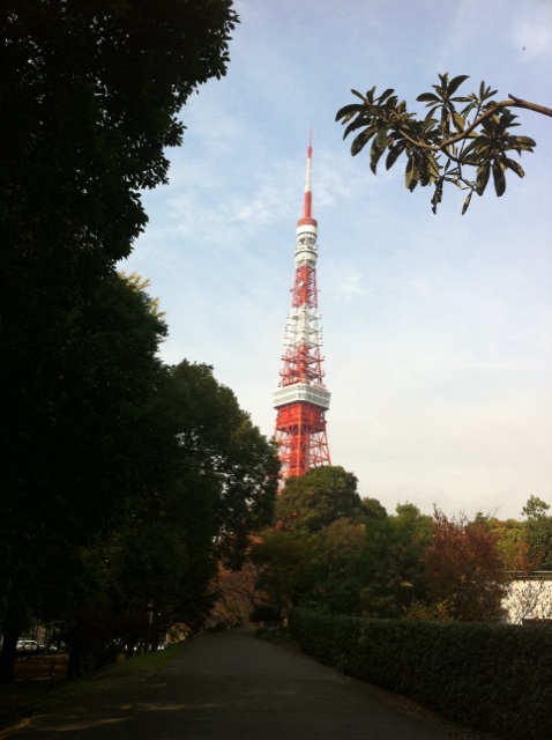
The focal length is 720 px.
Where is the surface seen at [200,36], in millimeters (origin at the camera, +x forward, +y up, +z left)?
(8781, 4052, 920)

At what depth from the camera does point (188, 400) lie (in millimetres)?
30797

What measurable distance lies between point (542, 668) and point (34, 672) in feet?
84.1

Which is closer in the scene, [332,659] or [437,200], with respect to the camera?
[437,200]

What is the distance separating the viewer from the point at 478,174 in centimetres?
855

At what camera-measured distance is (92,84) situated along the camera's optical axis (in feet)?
26.8

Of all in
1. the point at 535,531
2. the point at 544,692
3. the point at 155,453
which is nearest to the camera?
the point at 544,692

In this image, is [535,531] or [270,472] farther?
[535,531]

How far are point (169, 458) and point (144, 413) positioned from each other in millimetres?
1117

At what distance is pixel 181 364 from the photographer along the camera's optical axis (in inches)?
1256

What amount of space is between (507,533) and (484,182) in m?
48.6

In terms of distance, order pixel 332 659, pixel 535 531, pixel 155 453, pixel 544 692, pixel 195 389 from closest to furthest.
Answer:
pixel 544 692 → pixel 155 453 → pixel 332 659 → pixel 195 389 → pixel 535 531

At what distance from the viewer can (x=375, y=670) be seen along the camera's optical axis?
15.6 metres

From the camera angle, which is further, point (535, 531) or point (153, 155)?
point (535, 531)

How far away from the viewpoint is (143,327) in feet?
69.5

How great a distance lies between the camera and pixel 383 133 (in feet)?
27.8

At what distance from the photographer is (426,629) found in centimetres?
1288

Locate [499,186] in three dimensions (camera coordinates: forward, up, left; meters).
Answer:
(8.42, 2.13, -2.61)

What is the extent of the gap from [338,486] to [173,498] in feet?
126

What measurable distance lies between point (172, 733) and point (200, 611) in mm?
34256

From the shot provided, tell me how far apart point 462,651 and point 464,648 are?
0.11 metres

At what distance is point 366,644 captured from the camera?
656 inches

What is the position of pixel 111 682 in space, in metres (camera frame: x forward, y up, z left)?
(15.52, -6.72, 3.54)
